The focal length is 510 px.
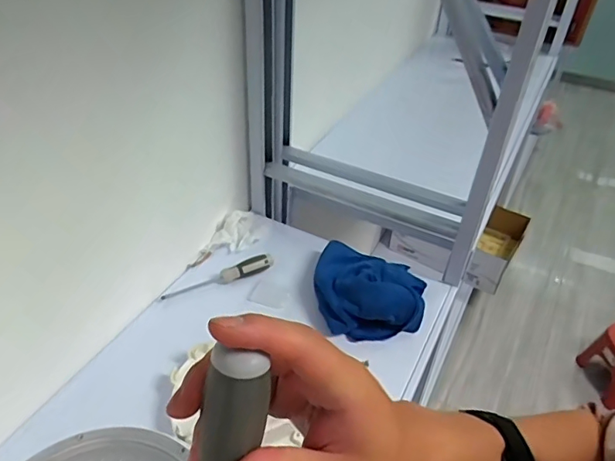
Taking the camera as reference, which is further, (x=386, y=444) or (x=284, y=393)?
(x=284, y=393)

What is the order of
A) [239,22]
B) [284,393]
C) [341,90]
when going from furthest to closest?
[341,90] > [239,22] > [284,393]

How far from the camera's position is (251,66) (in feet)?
2.713

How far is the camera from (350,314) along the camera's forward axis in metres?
0.742

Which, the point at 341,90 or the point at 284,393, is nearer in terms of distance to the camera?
the point at 284,393

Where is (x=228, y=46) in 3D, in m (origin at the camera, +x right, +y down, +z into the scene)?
(-0.125, -0.291, 0.802)

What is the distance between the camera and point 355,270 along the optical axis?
0.790 meters

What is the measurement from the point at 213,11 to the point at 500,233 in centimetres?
174.4

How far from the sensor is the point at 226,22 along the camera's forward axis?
2.545 ft

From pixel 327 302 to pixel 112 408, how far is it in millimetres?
334

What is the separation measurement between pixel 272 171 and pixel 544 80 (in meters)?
1.213

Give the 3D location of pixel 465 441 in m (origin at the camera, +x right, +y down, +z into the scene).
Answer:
(0.098, 0.131, 0.319)

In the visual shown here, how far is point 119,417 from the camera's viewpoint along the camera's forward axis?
0.676 m

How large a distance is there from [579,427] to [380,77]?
0.960 metres

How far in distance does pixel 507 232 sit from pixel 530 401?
0.698m

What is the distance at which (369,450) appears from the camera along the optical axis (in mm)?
249

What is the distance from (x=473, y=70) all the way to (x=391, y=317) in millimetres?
361

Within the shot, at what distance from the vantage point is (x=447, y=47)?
1.003 meters

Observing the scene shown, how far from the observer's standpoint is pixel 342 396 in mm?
242

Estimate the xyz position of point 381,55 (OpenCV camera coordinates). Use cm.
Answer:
(15.9, -37.8, 110.1)

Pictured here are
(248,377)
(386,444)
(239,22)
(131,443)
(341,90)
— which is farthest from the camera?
(341,90)

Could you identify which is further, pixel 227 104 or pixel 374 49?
pixel 374 49

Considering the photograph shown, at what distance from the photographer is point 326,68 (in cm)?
128.1
